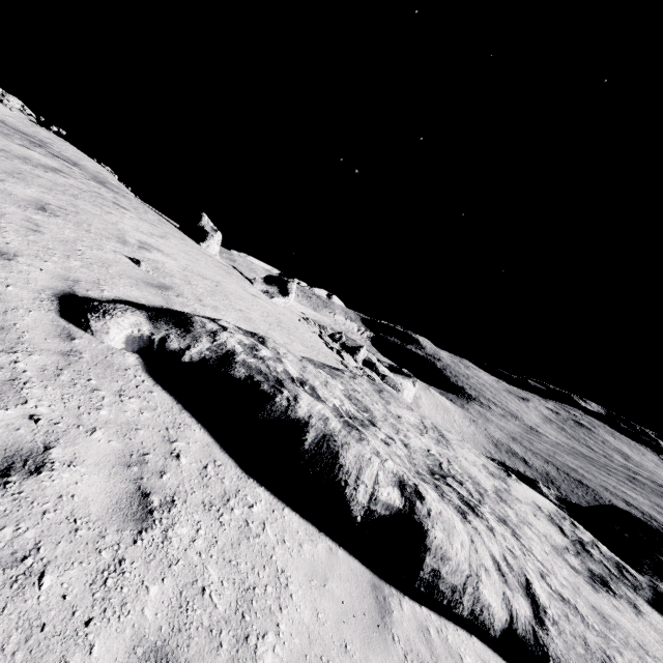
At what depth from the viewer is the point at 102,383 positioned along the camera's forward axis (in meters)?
4.25

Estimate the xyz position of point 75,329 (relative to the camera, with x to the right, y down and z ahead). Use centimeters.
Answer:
(-373, -2, 482)

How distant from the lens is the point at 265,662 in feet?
8.93

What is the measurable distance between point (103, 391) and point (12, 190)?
23.3 ft

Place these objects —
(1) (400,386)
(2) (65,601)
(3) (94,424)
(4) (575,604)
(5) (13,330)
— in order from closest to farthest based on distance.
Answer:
1. (2) (65,601)
2. (3) (94,424)
3. (5) (13,330)
4. (4) (575,604)
5. (1) (400,386)

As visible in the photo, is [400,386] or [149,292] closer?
[149,292]

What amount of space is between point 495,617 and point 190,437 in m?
5.22

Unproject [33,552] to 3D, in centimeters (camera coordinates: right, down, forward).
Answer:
(-212, 158, 236)

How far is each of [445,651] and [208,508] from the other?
352 centimetres

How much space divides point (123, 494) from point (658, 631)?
41.2 ft

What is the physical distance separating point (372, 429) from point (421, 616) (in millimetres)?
3906

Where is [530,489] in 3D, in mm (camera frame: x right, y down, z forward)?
(8018, 6352, 13328)

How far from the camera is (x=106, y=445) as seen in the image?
11.5 feet

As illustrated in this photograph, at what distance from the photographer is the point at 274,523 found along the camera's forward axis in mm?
4121

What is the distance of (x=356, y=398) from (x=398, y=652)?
24.2ft

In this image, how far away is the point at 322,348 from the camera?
2130cm

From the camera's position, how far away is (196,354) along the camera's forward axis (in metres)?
5.59

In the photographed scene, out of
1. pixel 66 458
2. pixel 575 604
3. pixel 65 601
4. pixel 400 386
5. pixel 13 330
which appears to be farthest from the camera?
pixel 400 386

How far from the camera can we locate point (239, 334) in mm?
7141

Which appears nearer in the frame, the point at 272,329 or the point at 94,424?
the point at 94,424

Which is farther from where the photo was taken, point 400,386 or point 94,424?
point 400,386

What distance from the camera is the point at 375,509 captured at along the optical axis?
492cm

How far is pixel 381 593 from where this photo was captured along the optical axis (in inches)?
170
